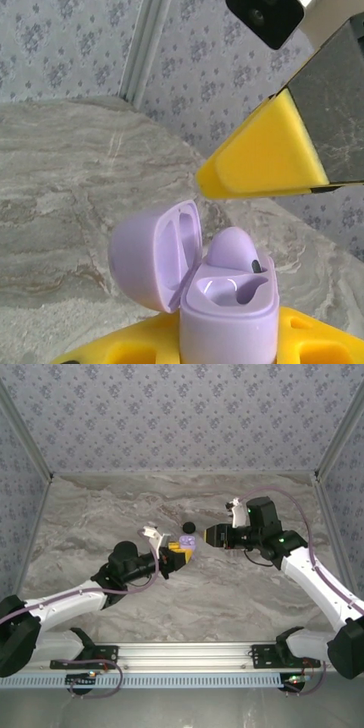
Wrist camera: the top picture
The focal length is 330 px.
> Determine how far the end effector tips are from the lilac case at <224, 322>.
3.5 centimeters
